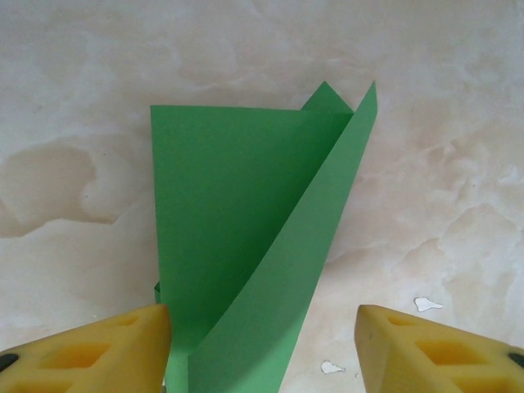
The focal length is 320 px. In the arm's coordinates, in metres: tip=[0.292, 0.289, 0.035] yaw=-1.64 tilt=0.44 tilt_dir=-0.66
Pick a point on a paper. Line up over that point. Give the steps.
Paper: pixel (238, 213)
Where the gripper would land: (262, 318)
Gap right in the picture ≈ -0.004 m
Gap up in the picture ≈ 0.029 m
Picture right, in the arm's axes = (cos(yaw), sin(yaw)) = (cos(-1.64), sin(-1.64)) = (-0.069, -0.998)
Picture up, in the arm's axes = (-sin(yaw), cos(yaw)) = (0.998, -0.069)
Move = gap right × picture right + gap up × picture up = -0.004 × (-0.069, -0.998) + 0.029 × (0.998, -0.069) = (0.029, 0.002) m
Goal = tip + move = (0.292, 0.289) + (0.029, 0.002) = (0.321, 0.291) m
Length of the move = √(0.029² + 0.002²) = 0.029 m
Lined up before moving (within 0.02 m)? 0.029 ≥ 0.02, so no
